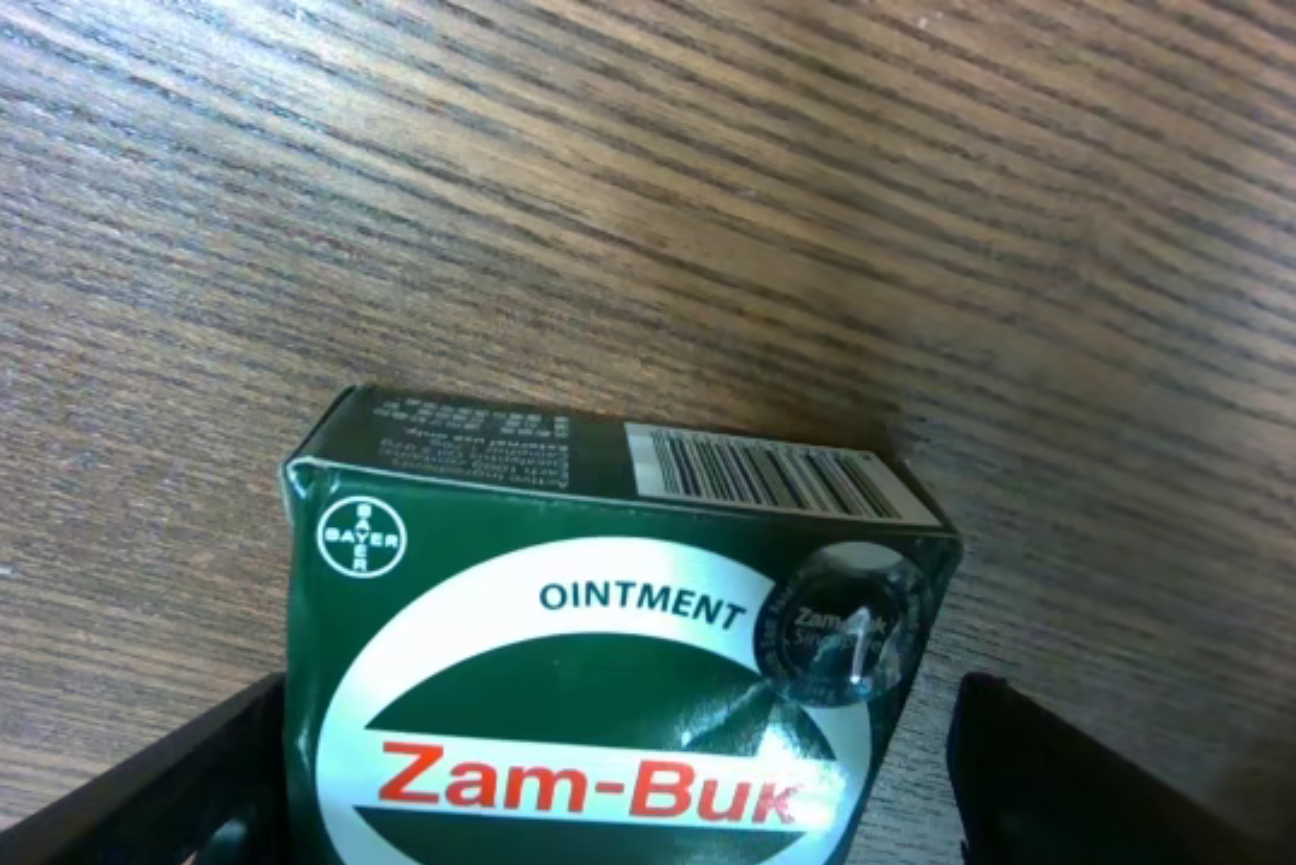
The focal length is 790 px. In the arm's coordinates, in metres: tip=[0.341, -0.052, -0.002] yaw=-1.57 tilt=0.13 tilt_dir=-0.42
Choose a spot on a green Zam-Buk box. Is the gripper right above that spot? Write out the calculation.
Green Zam-Buk box: at (613, 603)
Going straight down, the gripper lands at: (630, 712)
Error right in the image ≈ -0.002 m
Error up in the image ≈ 0.026 m
Image right, in the arm's axes = (cos(yaw), sin(yaw)) = (cos(-1.57), sin(-1.57)) = (0.001, -1.000)
Image up, in the arm's axes = (-sin(yaw), cos(yaw)) = (1.000, 0.001)
Move = error right × image right + error up × image up = -0.002 × (0.001, -1.000) + 0.026 × (1.000, 0.001) = (0.026, 0.002) m
New position = tip + move = (0.341, -0.052) + (0.026, 0.002) = (0.367, -0.050) m
Distance to move = √(0.026² + 0.002²) = 0.026 m
Lined up (within 0.02 m)? 0.026 ≥ 0.02, so no
